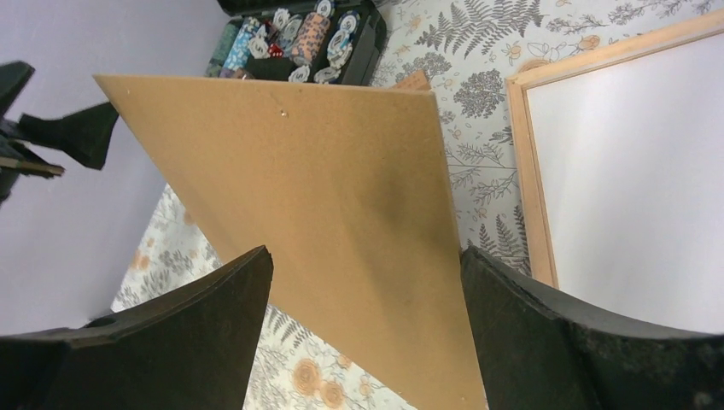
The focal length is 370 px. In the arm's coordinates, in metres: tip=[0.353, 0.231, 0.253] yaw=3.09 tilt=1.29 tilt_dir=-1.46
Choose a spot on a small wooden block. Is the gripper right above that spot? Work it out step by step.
Small wooden block: pixel (414, 81)
Spot straight below the gripper: (406, 272)
Error right in the image ≈ -0.059 m (as if seen from straight overhead; perspective puts the point's pixel right of the landing spot)
Error up in the image ≈ 0.279 m
Image right, in the arm's axes = (cos(yaw), sin(yaw)) = (cos(3.09), sin(3.09)) = (-0.999, 0.052)
Image up, in the arm's axes = (-sin(yaw), cos(yaw)) = (-0.052, -0.999)
Move = error right × image right + error up × image up = -0.059 × (-0.999, 0.052) + 0.279 × (-0.052, -0.999) = (0.044, -0.282) m
Goal = tip + move = (0.353, 0.231) + (0.044, -0.282) = (0.397, -0.051) m
Length of the move = √(0.044² + (-0.282)²) = 0.285 m
Lined up (within 0.02 m)? 0.285 ≥ 0.02, so no
